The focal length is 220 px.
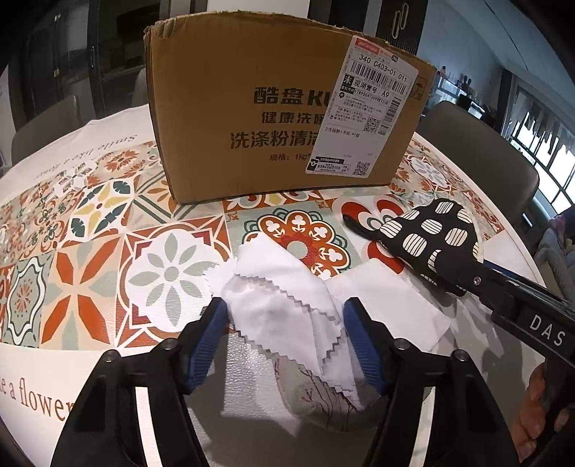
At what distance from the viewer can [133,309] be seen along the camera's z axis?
0.374 ft

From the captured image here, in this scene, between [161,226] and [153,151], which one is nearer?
[161,226]

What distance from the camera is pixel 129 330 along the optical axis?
4.13 inches

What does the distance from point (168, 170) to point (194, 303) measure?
3.89 inches

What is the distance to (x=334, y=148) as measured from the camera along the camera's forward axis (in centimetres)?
17.1

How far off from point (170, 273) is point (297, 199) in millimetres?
124

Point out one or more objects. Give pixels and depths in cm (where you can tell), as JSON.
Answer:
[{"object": "patterned tablecloth", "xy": [89, 251]}, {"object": "cardboard box", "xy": [280, 107], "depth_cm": 13.0}]

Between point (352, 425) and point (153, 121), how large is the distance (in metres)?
0.21

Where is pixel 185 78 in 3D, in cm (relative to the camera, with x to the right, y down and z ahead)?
(-5.9, -9.8, 9.4)

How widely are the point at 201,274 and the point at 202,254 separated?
0.02m

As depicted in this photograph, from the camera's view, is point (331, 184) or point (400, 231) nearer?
point (400, 231)

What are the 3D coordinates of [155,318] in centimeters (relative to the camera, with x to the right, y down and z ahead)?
(-7.9, 4.5, 11.4)

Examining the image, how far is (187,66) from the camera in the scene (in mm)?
88

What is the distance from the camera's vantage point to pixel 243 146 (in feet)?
0.48

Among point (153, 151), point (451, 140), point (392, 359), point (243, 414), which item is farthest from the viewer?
point (451, 140)

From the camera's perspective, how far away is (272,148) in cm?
15.6

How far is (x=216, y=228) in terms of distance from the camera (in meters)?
0.16

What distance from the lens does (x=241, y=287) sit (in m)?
0.13
